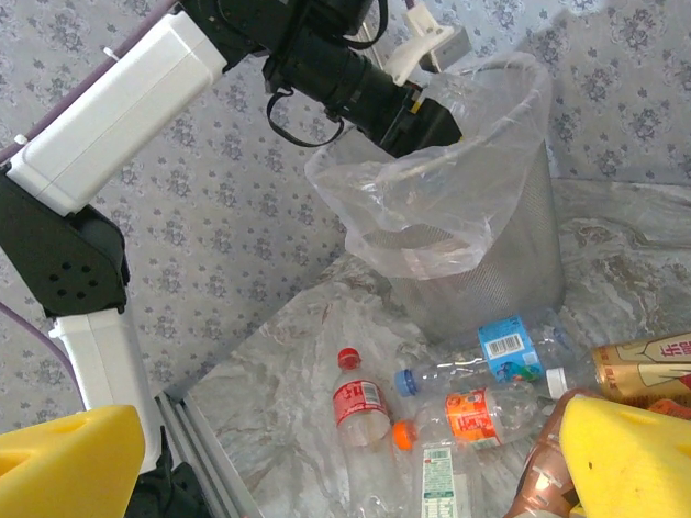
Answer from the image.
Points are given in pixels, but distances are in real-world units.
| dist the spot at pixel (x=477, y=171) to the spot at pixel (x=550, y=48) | 391 mm. |
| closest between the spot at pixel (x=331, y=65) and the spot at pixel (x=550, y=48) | The spot at pixel (x=331, y=65). |
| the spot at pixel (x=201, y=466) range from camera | 613 mm. |
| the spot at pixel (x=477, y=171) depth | 369 mm. |
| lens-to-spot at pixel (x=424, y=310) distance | 514 mm. |
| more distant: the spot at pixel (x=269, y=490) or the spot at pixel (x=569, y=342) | The spot at pixel (x=269, y=490). |
